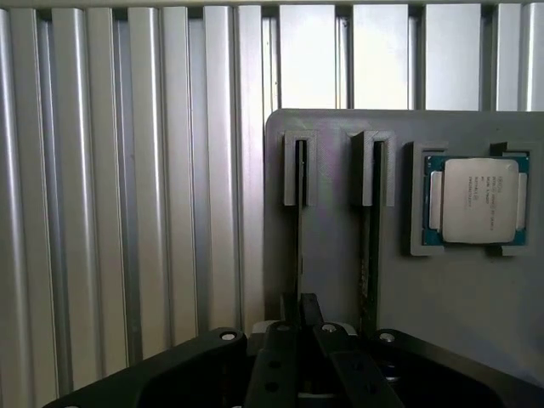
From the viewpoint of this photo, the processor chip at column 474, row 201 is 16.6 centimeters away.
The physical width of the processor chip at column 474, row 201 comes out to 5.1 centimeters.
